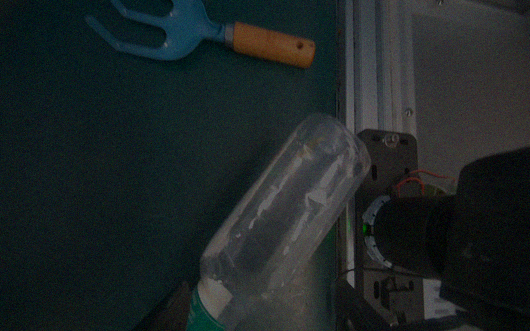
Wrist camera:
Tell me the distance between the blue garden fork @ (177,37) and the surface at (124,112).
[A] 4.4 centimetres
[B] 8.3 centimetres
B
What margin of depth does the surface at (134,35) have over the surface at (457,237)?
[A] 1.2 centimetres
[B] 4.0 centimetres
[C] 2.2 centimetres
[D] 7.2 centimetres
D
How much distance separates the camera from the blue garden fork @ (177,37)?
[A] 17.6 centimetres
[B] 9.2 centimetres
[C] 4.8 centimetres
A
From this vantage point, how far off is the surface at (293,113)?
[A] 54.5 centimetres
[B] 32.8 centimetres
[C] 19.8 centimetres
C
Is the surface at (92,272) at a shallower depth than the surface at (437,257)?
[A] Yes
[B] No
B
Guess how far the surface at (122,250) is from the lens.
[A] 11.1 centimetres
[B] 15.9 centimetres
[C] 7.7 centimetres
B
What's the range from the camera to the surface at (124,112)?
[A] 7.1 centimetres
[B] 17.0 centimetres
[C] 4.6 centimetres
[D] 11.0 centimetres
B
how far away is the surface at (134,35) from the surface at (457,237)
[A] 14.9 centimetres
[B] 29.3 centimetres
B
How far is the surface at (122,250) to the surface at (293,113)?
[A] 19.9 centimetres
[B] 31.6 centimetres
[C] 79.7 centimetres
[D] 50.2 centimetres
A
